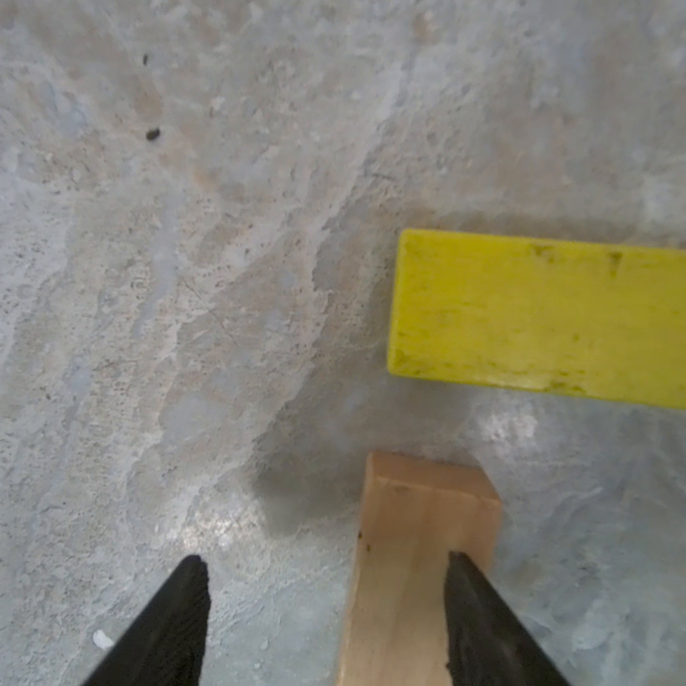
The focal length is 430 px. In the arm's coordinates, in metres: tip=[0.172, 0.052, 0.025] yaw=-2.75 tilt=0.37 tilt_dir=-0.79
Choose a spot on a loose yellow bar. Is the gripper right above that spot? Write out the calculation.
Loose yellow bar: at (645, 322)
Spot straight below the gripper: (333, 519)
Gap right in the image ~ 0.064 m
Gap up in the image ~ 0.053 m
Image right, in the arm's axes = (cos(yaw), sin(yaw)) = (cos(-2.75), sin(-2.75)) = (-0.924, -0.382)
Image up, in the arm's axes = (-sin(yaw), cos(yaw)) = (0.382, -0.924)
Move = gap right * image right + gap up * image up = 0.064 * (-0.924, -0.382) + 0.053 * (0.382, -0.924) = (-0.039, -0.073) m
Goal = tip + move = (0.172, 0.052) + (-0.039, -0.073) = (0.133, -0.021) m
Distance to move = sqrt((-0.039)**2 + (-0.073)**2) = 0.083 m
Lined up (within 0.02 m)? 0.083 >= 0.02, so no
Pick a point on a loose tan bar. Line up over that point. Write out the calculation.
Loose tan bar: at (415, 517)
Spot straight below the gripper: (333, 519)
Gap right in the image ~ 0.020 m
Gap up in the image ~ 0.010 m
Image right, in the arm's axes = (cos(yaw), sin(yaw)) = (cos(-2.75), sin(-2.75)) = (-0.924, -0.382)
Image up, in the arm's axes = (-sin(yaw), cos(yaw)) = (0.382, -0.924)
Move = gap right * image right + gap up * image up = 0.020 * (-0.924, -0.382) + 0.010 * (0.382, -0.924) = (-0.015, -0.017) m
Goal = tip + move = (0.172, 0.052) + (-0.015, -0.017) = (0.157, 0.035) m
Distance to move = sqrt((-0.015)**2 + (-0.017)**2) = 0.023 m
Already lined up (within 0.02 m)? 0.023 >= 0.02, so no
